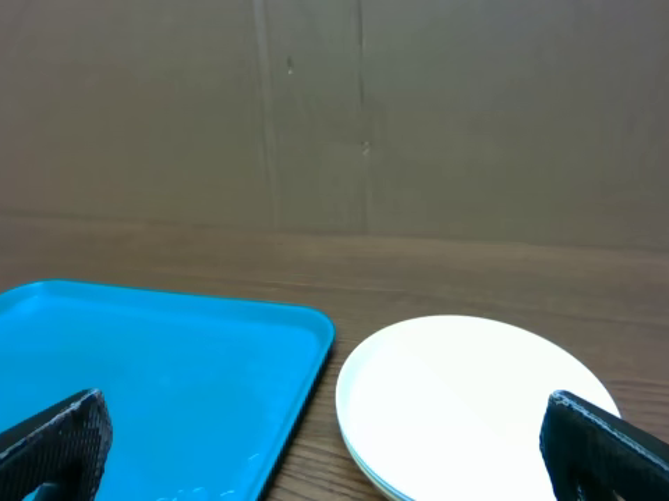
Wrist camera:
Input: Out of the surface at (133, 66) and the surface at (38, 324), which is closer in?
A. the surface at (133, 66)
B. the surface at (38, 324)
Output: B
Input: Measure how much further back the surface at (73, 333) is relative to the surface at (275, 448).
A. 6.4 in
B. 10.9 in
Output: A
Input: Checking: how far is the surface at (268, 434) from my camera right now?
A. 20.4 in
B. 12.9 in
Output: B
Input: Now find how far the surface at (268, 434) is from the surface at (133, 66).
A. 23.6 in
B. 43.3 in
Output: A
